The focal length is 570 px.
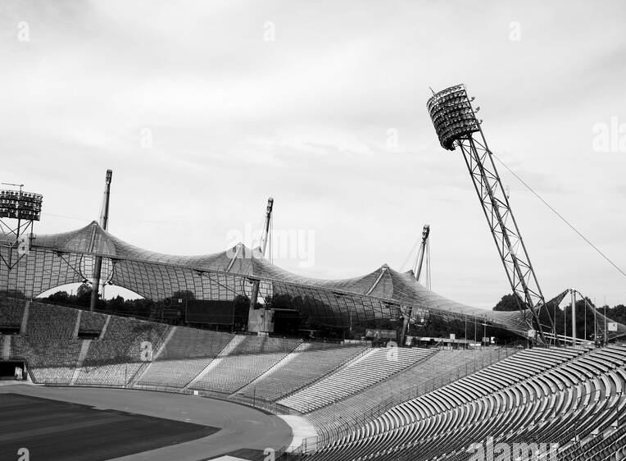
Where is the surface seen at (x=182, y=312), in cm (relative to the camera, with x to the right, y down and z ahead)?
(-1581, 1000, 6774)

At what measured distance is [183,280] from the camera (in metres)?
68.7

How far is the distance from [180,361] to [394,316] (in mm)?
24959

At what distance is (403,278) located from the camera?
6628 centimetres

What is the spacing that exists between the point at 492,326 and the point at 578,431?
43932 millimetres

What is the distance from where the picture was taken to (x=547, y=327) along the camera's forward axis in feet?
167

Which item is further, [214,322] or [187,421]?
[214,322]

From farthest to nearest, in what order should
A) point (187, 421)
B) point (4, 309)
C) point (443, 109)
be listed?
point (4, 309) > point (443, 109) > point (187, 421)

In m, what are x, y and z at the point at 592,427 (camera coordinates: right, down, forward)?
(7.46, 5.31, 15.53)

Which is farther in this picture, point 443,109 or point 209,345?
point 209,345

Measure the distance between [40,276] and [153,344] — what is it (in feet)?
63.9

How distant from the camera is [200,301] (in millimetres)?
67973

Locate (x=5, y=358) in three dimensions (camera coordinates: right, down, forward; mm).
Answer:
(-28857, 12005, 51012)

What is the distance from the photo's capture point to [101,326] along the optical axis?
5980cm

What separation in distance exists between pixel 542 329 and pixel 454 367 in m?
10.4

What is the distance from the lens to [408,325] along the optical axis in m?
65.4

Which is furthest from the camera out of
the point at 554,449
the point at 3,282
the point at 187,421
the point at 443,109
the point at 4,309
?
the point at 3,282

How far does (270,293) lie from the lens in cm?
6716

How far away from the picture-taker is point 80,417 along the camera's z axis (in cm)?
3503

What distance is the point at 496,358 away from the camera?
4224 centimetres

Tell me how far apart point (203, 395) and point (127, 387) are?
7797mm

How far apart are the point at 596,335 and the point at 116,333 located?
46.1 m

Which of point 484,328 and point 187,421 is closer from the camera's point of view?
point 187,421
